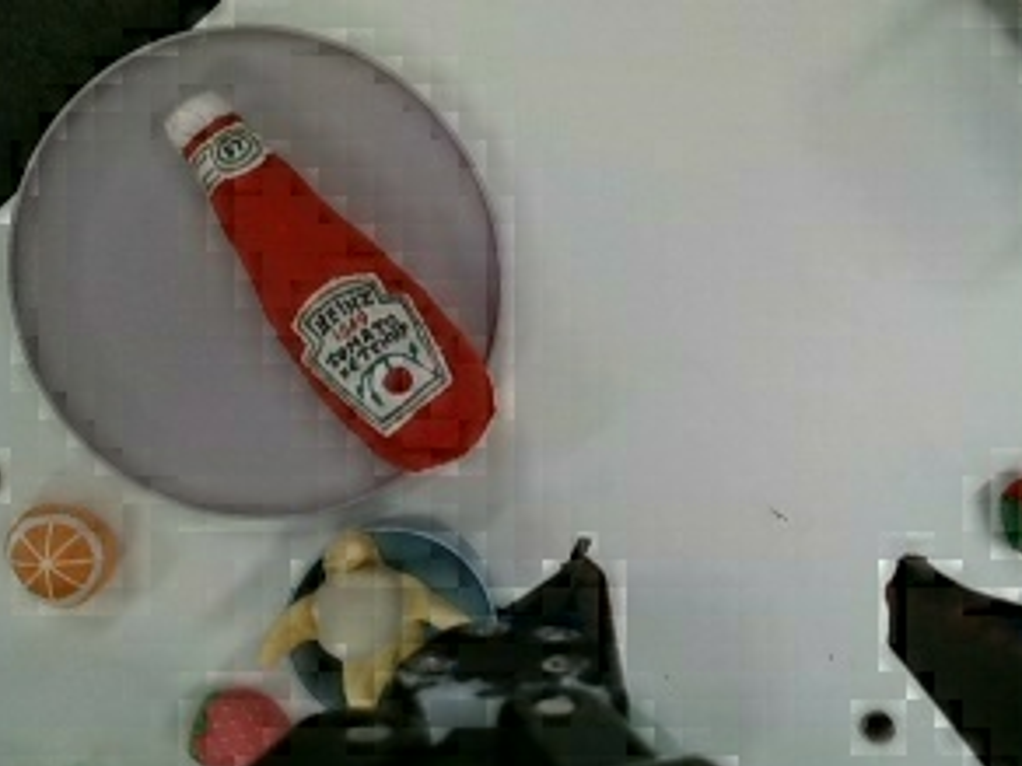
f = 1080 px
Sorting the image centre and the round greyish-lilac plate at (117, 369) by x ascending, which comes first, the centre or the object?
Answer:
the object
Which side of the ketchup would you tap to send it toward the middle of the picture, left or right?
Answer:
left
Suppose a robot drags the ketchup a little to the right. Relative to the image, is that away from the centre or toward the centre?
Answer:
toward the centre
